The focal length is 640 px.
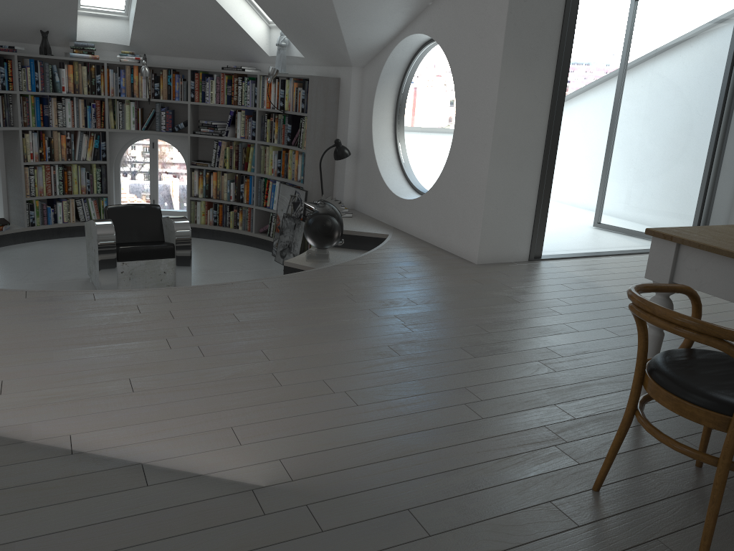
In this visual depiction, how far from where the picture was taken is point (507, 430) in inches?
98.1

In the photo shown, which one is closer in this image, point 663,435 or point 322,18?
point 663,435

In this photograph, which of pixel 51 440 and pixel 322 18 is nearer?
pixel 51 440

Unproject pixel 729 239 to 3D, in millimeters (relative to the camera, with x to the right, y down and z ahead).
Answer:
(1393, -66, 2442)

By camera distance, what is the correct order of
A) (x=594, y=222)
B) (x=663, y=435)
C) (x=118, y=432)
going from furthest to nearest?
(x=594, y=222), (x=118, y=432), (x=663, y=435)

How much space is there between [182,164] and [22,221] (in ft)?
84.3

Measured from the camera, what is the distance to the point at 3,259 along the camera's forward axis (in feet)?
21.3

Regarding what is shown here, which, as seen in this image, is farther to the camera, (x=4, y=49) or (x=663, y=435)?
(x=4, y=49)

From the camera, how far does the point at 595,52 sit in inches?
744

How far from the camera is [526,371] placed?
10.0ft

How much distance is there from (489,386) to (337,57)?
4549mm

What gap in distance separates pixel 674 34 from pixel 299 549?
38.6m

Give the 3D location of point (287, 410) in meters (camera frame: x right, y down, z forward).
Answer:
(-0.32, 0.61, 2.51)

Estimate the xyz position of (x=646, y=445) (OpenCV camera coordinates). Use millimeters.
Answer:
(1083, 731, 2464)

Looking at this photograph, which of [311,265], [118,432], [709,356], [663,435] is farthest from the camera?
[311,265]

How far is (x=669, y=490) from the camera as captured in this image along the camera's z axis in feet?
7.15

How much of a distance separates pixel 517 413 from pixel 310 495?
1026mm

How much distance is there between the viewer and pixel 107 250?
5535 millimetres

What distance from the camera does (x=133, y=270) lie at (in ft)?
18.7

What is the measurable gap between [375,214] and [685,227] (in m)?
4.05

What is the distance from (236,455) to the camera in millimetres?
2190

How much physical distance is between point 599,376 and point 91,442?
2.25 m

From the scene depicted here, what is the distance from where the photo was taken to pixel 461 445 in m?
2.36
